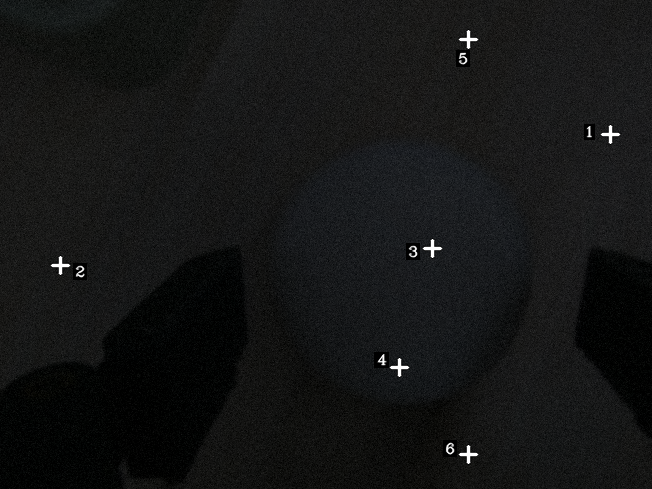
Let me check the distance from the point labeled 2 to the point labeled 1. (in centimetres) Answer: 17.8 cm
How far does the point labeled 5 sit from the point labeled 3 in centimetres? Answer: 7.8 cm
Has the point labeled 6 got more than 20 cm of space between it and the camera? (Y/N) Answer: N
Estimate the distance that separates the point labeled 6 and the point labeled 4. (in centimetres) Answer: 5.3 cm
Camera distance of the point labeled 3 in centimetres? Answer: 10.6 cm
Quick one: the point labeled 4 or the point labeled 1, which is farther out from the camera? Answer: the point labeled 1
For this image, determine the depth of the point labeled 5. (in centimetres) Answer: 14.2 cm
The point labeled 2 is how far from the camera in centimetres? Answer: 15.3 cm
